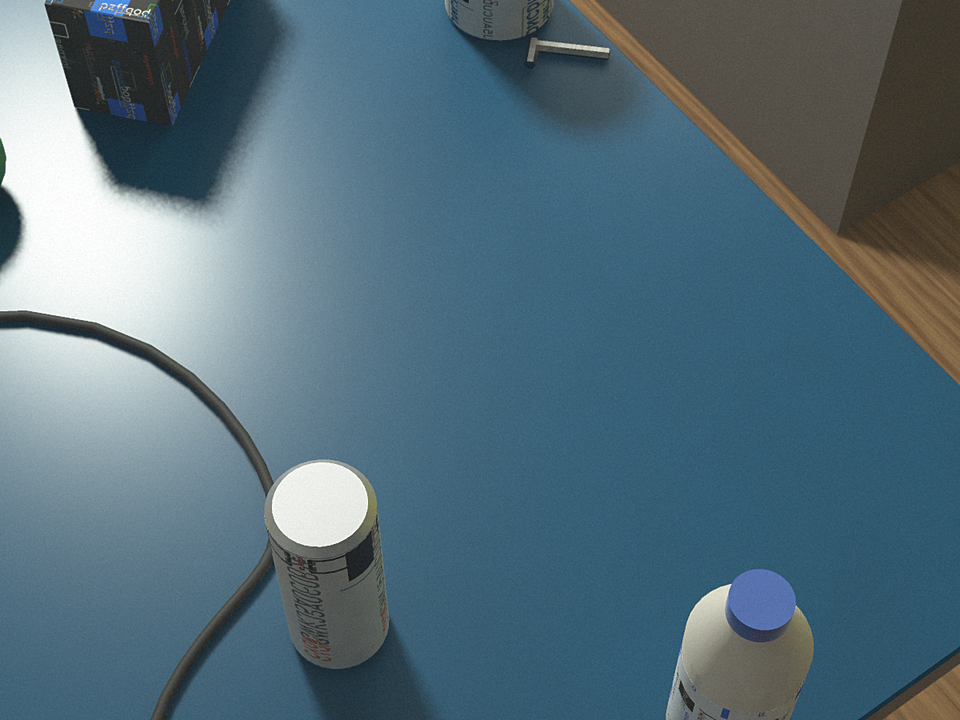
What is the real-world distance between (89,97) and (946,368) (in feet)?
3.990

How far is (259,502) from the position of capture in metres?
0.958

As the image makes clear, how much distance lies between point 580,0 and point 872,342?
1.413 meters

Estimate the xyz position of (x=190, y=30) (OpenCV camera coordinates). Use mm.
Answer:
(-187, -212, 1108)

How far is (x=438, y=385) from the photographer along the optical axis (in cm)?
100.1

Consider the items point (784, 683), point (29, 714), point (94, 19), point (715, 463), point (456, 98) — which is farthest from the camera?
point (456, 98)

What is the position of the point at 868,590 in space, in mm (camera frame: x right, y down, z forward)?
(210, 125, 928)

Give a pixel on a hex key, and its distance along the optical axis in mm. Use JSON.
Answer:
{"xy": [562, 50], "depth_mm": 1142}

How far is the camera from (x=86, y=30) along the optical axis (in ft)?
3.458

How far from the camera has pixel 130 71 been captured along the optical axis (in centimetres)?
107.6

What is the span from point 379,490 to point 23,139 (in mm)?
351

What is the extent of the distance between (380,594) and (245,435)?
0.158m

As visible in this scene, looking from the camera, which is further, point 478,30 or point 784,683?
point 478,30

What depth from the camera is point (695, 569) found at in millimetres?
935

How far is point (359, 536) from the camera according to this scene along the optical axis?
0.798 metres

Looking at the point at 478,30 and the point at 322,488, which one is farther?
the point at 478,30

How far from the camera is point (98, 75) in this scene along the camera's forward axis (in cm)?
108.7

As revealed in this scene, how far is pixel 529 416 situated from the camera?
99.0cm
